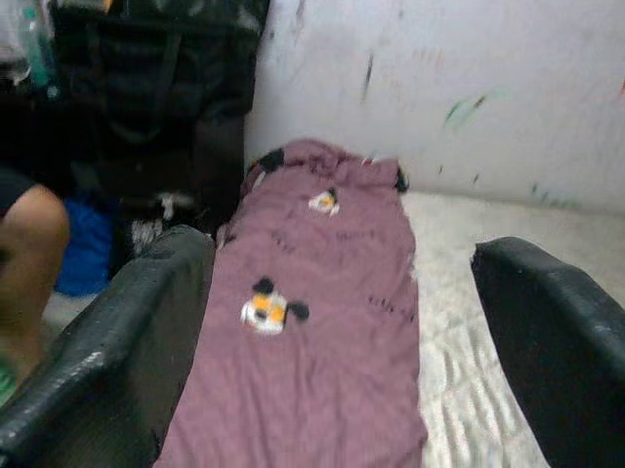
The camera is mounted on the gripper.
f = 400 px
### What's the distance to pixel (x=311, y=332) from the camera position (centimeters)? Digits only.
66.3

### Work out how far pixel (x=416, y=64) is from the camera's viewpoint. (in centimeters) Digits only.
121.6

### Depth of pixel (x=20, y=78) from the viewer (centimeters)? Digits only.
112.4

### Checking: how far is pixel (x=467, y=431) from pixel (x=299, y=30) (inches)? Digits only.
46.2

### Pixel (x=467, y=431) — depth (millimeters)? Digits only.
546

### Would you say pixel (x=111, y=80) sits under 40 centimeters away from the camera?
No

